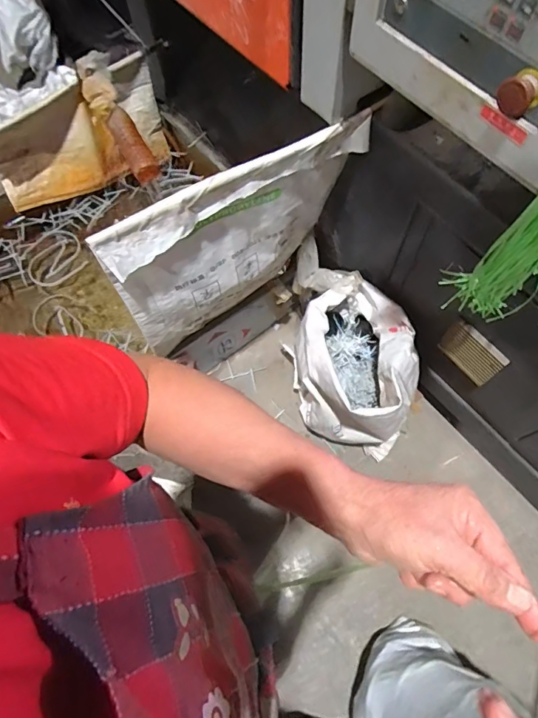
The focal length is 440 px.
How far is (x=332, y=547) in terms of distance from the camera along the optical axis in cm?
123.1

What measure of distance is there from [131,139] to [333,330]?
686mm

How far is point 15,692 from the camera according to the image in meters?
0.17

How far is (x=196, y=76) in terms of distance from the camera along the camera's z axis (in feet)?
4.68

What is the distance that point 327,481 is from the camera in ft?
0.94

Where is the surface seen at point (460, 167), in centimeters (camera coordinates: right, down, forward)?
(33.4, -33.4, 73.6)

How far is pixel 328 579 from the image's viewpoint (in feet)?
3.98

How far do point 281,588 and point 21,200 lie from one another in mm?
1455

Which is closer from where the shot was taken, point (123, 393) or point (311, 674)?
point (123, 393)

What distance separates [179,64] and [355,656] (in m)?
1.81

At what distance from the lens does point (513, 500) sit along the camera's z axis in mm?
1245

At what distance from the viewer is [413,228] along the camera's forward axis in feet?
3.17

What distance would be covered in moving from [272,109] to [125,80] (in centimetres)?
46.5

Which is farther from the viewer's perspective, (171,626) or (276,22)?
(276,22)

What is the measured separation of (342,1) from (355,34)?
0.05 meters

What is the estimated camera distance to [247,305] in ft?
4.19

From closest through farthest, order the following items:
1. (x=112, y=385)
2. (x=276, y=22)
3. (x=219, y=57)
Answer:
(x=112, y=385), (x=276, y=22), (x=219, y=57)

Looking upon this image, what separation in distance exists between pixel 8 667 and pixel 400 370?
3.164 feet

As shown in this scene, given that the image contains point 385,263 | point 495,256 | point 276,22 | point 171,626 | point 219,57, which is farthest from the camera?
point 219,57

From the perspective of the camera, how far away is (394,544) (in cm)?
25.4

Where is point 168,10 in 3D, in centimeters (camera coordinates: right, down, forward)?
(-27.3, -95.8, 120.6)

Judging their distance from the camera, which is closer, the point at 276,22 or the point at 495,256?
the point at 495,256

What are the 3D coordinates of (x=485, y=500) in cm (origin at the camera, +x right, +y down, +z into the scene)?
(65.4, 42.4, 128.8)
